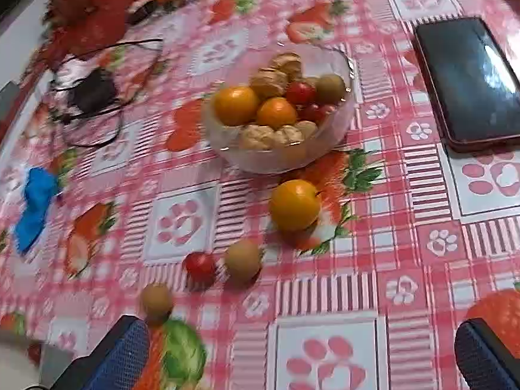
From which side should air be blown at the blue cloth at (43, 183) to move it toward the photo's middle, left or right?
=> left
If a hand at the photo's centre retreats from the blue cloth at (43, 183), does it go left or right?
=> right
